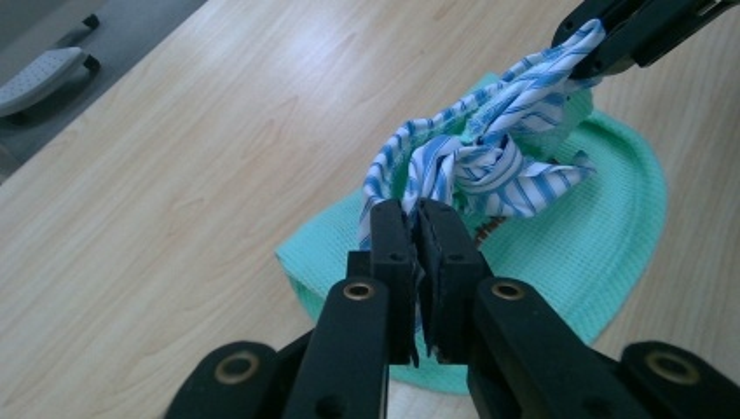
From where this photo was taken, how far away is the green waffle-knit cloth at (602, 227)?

About 17.8 centimeters

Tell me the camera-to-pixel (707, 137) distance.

About 19.0 centimeters

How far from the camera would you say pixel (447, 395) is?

About 16.4 centimeters

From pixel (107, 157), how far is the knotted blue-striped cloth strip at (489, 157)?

About 30.6 centimeters

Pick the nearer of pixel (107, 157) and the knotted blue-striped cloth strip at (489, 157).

The knotted blue-striped cloth strip at (489, 157)

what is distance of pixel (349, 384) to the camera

About 5.1 centimeters

